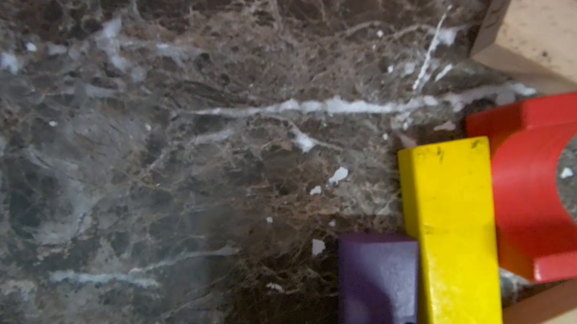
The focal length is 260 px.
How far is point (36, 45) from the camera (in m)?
0.104
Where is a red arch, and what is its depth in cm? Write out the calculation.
Location: (547, 250)
Edges: (534, 98), (564, 278)
Span in pixels = sqrt((564 - 534)^2 + (278 - 98)^2) = 182 px
Actual span ≈ 5.6 cm
Distance = focal length * actual span / span in pixels = 260 * 5.6 / 182 = 8.0 cm
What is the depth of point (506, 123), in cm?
8.8
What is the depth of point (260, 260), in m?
0.112
